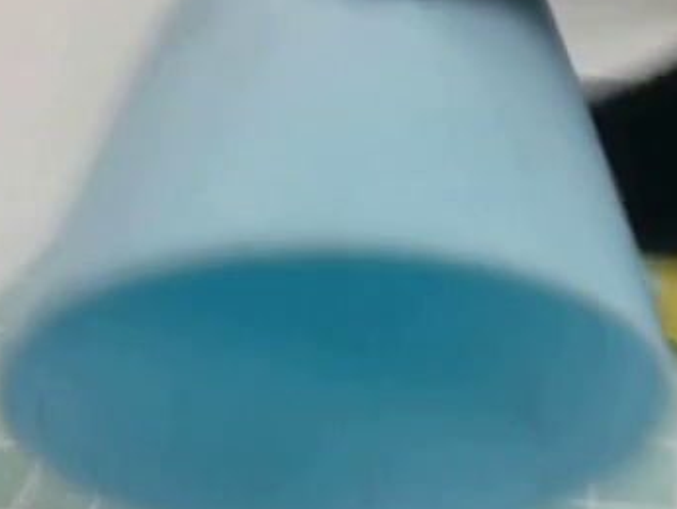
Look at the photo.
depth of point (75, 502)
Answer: 56.7 cm.
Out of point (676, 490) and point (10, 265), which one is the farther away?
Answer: Point (10, 265).
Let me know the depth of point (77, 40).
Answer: 79.4 cm.
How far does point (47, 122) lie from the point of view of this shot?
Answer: 77.9 cm.
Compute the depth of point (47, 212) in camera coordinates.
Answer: 79.1 cm.
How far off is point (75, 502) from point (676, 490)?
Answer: 28.4 cm.
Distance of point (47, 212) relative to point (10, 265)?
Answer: 4.8 cm.
